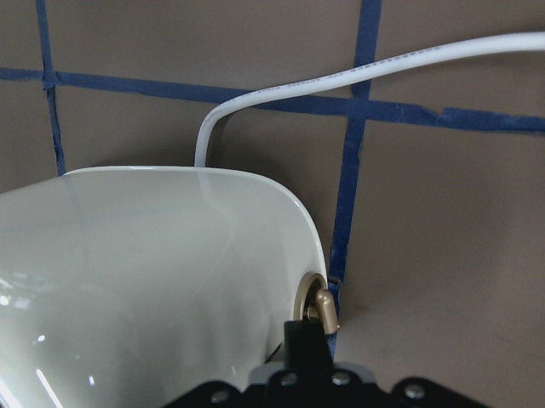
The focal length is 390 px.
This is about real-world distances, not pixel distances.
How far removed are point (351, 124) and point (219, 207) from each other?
0.276 feet

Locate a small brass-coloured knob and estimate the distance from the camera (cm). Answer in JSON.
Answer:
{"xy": [317, 306], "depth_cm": 19.9}

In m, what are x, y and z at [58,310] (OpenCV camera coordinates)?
(-0.069, 0.035, 0.124)

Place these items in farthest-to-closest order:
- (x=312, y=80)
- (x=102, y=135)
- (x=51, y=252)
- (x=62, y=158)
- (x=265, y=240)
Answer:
(x=62, y=158) → (x=102, y=135) → (x=312, y=80) → (x=265, y=240) → (x=51, y=252)

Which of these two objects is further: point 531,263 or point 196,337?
point 531,263

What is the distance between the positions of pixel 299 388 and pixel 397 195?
130 mm

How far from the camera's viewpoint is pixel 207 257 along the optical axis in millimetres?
160

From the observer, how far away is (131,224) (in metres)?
0.162

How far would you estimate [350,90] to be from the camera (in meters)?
0.206

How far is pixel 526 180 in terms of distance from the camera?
0.601ft

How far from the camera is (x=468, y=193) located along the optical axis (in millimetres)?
196

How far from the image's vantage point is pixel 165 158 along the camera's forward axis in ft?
0.906

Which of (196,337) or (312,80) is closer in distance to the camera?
(196,337)

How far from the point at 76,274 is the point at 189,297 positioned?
0.129 feet

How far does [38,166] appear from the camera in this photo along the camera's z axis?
1.122 feet

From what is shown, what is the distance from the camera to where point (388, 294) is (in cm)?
23.1

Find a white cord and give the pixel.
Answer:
(341,80)

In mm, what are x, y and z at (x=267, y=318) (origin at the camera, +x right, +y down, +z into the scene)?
(-4, 52, 173)

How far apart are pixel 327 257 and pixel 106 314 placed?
0.472 ft
